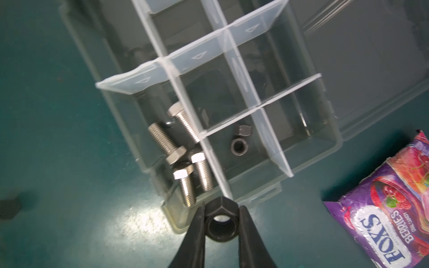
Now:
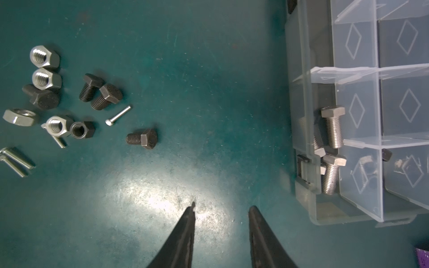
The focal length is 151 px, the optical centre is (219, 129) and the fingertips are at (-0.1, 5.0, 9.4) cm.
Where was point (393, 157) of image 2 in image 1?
[254, 128]
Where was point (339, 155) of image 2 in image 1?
[202, 149]
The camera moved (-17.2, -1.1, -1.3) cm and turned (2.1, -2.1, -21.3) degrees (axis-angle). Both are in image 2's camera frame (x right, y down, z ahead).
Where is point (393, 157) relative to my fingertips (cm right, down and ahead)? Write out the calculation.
Match in image 1: (254, 128)
Lens distortion: small
Corrected for the turn = (254, 128) rotated by (-2.1, 2.1, 21.3) degrees = (257, 147)
Parallax in x = 257 − 393 = -136 px
Pixels from centre = 257 − 219 = 38 px
Depth = (focal length × move right − pixels from centre × move ahead) ÷ parallax = (151 × (-17.2) − 38 × (-1.3)) ÷ (-136) = (-2597.2 − (-49.4)) ÷ (-136) = -2547.8 ÷ (-136) = 18.7 cm
Right of the camera ≈ 21.6 cm
Down from the camera ≈ 3.3 cm
Offset = (right, down, depth) − fingertips = (21.6, 3.3, 18.7) − (-0.1, 5.0, 9.4) = (21.7, -1.7, 9.3) cm
Between the fingers? no
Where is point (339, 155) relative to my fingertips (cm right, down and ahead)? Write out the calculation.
Match in image 1: (202, 149)
Lens distortion: small
Corrected for the turn = (202, 149) rotated by (-2.1, 2.1, 21.3) degrees = (200, 148)
Parallax in x = 200 − 339 = -139 px
Pixels from centre = 200 − 219 = -19 px
Depth = (focal length × move right − pixels from centre × move ahead) ÷ parallax = (151 × (-17.2) − (-19) × (-1.3)) ÷ (-139) = (-2597.2 − 24.7) ÷ (-139) = -2621.9 ÷ (-139) = 18.9 cm
Right of the camera = (x − centre x) × depth ÷ focal length = (339 − 219) × 18.9 ÷ 151 = 15.0 cm
Down from the camera = (y − centre y) × depth ÷ focal length = (155 − 129) × 18.9 ÷ 151 = 3.3 cm
Offset = (right, down, depth) − fingertips = (15.0, 3.3, 18.9) − (-0.1, 5.0, 9.4) = (15.1, -1.7, 9.5) cm
Between the fingers? no
